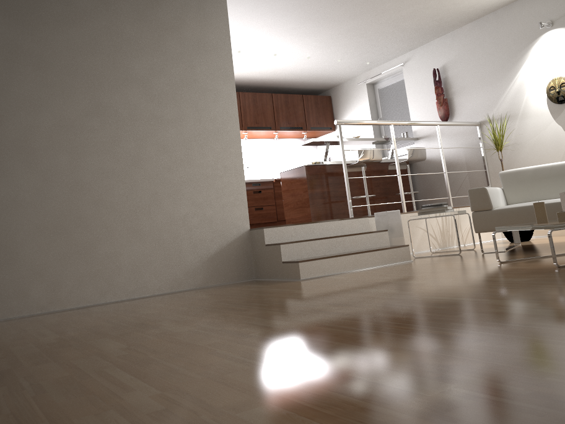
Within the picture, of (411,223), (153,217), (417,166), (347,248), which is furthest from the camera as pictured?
(417,166)

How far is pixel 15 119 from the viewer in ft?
13.3

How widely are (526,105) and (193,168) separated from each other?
13.4 ft

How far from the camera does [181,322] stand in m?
2.80

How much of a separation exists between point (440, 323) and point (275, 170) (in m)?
7.58

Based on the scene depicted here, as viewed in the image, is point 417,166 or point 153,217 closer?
point 153,217

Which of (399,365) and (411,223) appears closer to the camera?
(399,365)

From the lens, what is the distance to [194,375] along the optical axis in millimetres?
1672

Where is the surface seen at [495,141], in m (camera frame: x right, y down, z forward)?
(2.41, -0.80, 6.09)

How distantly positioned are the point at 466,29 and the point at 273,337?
20.1ft

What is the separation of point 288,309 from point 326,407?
5.21ft

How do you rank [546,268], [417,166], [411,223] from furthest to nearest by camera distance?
[417,166] > [411,223] > [546,268]

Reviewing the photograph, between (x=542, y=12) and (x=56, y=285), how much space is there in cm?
579

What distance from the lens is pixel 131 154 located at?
451 centimetres

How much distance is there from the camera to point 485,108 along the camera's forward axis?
6.83 m

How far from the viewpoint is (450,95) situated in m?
7.27

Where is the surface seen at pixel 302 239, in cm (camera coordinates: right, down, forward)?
(18, 24, 502)

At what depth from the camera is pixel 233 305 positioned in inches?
129

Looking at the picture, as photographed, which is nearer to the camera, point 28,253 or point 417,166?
point 28,253

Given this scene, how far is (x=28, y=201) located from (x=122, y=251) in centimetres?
80

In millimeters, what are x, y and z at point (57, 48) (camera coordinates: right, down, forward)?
(-1834, -1323, 4257)

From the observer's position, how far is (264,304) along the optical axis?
314 cm

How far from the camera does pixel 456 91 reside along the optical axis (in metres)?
7.18
